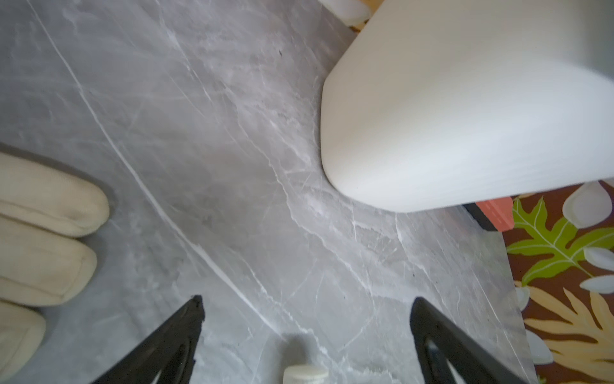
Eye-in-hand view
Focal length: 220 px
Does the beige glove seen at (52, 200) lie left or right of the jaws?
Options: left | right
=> left
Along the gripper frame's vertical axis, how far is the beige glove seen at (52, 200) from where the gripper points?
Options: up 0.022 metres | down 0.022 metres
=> up 0.022 metres
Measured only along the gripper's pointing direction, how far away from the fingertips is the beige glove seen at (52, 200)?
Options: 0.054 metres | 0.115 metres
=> 0.054 metres
